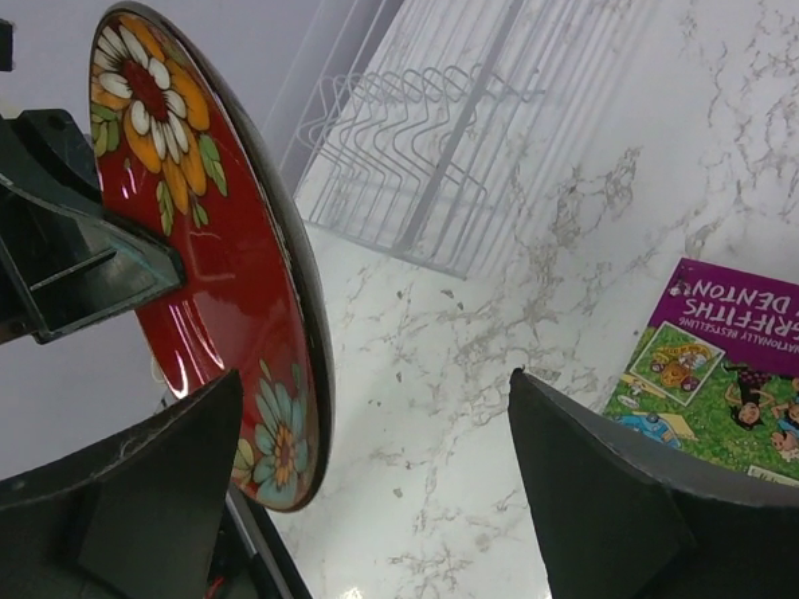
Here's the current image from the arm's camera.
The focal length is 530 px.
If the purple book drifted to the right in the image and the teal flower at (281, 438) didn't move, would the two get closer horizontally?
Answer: No
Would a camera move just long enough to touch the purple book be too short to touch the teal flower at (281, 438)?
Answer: No
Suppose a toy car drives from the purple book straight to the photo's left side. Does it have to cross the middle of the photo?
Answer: Yes
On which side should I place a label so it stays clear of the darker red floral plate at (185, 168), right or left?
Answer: Right
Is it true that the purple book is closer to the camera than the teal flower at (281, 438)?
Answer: No
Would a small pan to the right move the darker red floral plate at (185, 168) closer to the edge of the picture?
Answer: Yes
